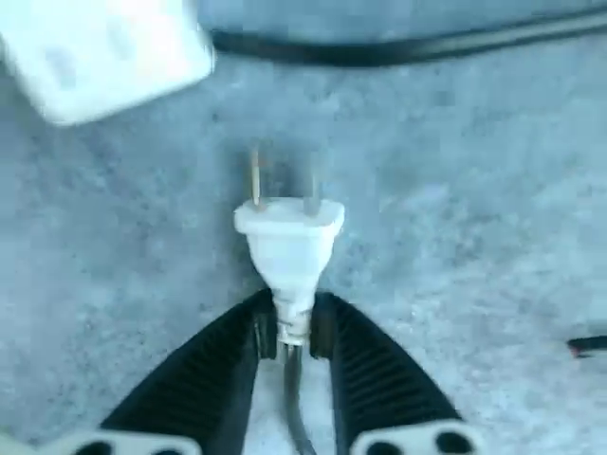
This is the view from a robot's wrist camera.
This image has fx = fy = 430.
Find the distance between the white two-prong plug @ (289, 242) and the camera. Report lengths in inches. Looks like 4in.
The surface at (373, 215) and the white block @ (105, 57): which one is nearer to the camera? The white block @ (105, 57) is in front.
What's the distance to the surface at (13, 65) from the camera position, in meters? Roughly 0.07m from the viewpoint.
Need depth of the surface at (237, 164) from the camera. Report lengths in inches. Roughly 4in from the viewpoint.
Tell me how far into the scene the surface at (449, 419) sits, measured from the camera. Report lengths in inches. Approximately 3in.
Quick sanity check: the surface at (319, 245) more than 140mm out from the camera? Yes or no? no
